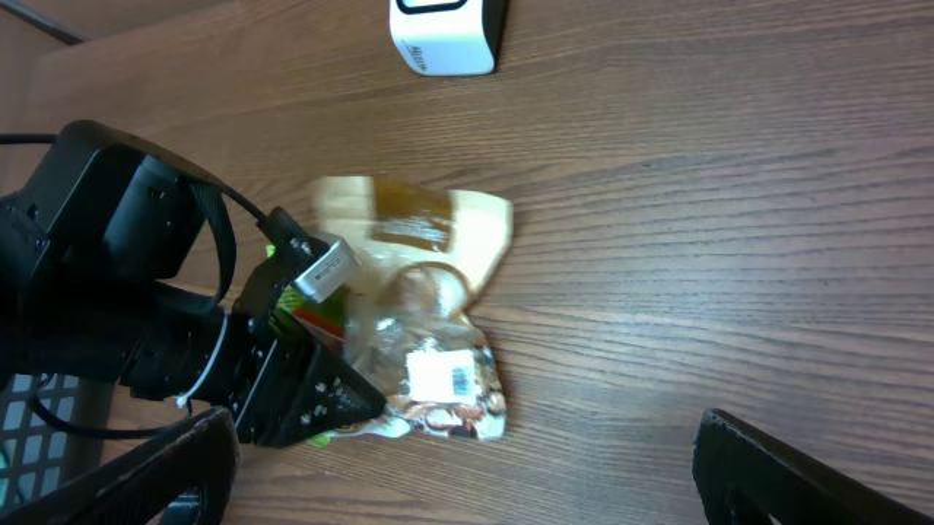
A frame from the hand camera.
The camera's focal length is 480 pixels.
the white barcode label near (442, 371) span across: 1.5 inches.
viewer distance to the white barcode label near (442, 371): 14.0 inches.
